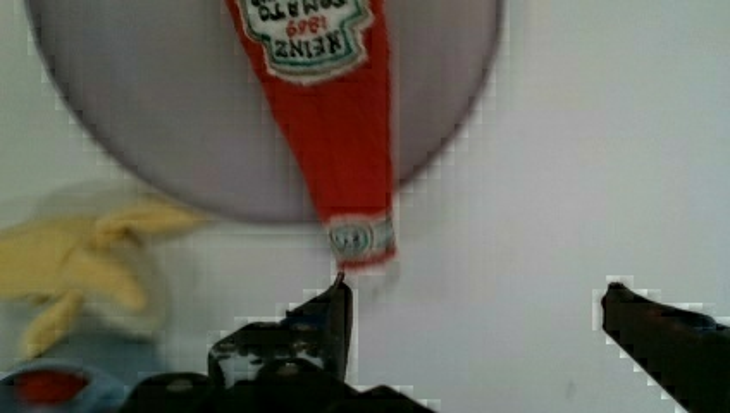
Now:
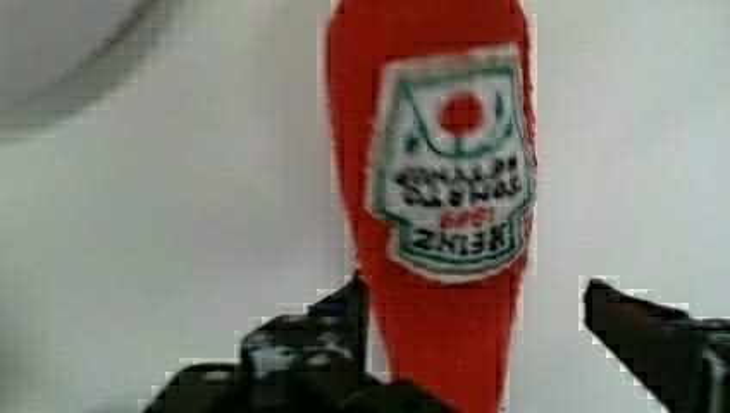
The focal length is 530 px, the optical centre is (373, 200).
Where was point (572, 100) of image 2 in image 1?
out of view
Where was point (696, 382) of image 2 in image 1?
on the gripper
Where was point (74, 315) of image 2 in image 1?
[12, 32]
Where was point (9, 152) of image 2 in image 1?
out of view
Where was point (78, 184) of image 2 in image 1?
out of view
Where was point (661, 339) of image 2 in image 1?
on the gripper
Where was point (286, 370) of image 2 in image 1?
on the gripper
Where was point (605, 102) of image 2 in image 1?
out of view
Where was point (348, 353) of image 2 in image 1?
on the gripper
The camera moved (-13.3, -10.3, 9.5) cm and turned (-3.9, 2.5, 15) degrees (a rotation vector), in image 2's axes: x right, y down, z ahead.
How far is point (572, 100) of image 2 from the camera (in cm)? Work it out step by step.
In image 1: out of view, so can't triangulate
Estimated depth ≈ 21.1 cm
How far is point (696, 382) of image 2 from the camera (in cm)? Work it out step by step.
In image 1: it moves with the camera, so can't triangulate
Estimated depth ≈ 11.6 cm
